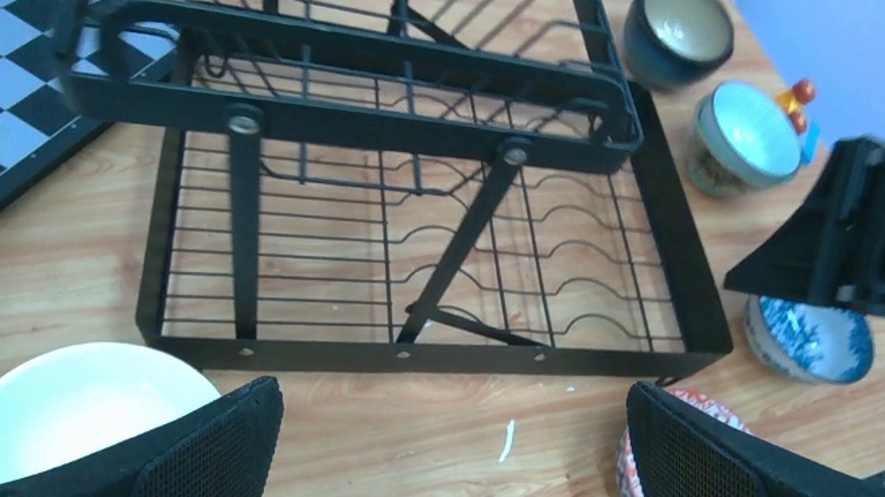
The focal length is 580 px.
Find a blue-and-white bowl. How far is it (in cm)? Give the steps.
Location: (810, 341)
Opposite edges: (746, 332), (872, 354)
Apparent span = sqrt((872 - 746)^2 + (354 - 332)^2) = 128 px
True span: about 11.4 cm
Distance from the camera = focal length * true span / apparent span = 580 * 11.4 / 128 = 51.7 cm
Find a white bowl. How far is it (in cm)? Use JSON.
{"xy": [92, 393], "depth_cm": 29.7}
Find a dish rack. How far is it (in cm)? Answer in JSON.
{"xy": [416, 222], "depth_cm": 48.8}
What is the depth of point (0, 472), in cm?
26.9
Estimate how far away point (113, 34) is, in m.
0.161
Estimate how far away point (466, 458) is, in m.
0.414
